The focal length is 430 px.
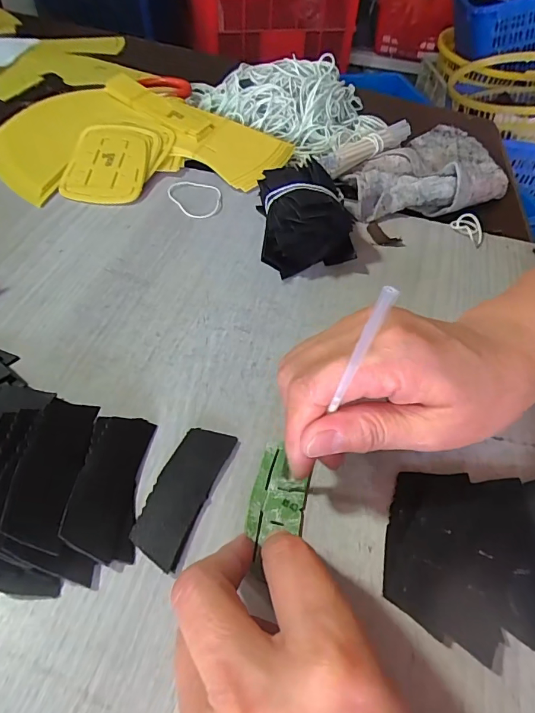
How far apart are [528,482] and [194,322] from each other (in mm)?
222

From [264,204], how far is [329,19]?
2.300 metres

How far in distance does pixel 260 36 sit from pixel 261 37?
1.2cm

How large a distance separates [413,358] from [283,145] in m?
0.329

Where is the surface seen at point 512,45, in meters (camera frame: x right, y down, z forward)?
(0.921, -1.171, 1.623)

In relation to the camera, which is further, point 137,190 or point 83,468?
point 137,190

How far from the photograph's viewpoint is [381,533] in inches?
8.57

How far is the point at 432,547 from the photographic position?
0.210 meters

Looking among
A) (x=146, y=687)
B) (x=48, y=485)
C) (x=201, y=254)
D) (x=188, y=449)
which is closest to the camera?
(x=146, y=687)

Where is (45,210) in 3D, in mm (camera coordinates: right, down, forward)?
(-189, -124, 368)

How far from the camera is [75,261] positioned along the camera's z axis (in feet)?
1.083

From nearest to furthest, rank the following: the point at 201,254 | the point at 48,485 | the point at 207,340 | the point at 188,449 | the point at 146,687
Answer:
the point at 146,687 → the point at 48,485 → the point at 188,449 → the point at 207,340 → the point at 201,254

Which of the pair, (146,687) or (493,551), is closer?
(146,687)

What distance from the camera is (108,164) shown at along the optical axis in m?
0.393

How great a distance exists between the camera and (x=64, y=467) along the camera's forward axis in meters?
0.211

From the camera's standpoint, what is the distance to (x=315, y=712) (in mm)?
118

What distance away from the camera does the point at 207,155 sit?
40.6 centimetres

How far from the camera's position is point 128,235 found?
35.4cm

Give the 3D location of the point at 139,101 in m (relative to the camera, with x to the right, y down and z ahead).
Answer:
(-0.130, -0.257, 0.436)

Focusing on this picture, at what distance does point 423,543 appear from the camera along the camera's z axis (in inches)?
8.33

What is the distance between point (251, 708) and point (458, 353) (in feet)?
0.471

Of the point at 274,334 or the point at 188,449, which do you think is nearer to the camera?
the point at 188,449

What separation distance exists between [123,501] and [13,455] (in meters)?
0.056
